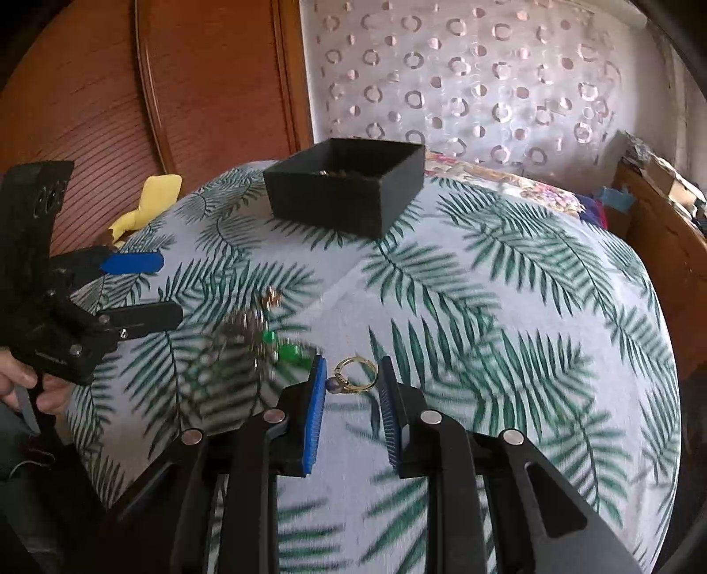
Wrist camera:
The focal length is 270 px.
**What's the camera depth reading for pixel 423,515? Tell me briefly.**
Around 92 mm.

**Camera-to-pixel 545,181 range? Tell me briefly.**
About 1492 mm from the camera.

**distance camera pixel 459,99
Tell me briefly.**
About 1420 mm from the camera.

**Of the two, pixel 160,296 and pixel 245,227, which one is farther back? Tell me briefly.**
Pixel 245,227, by depth.

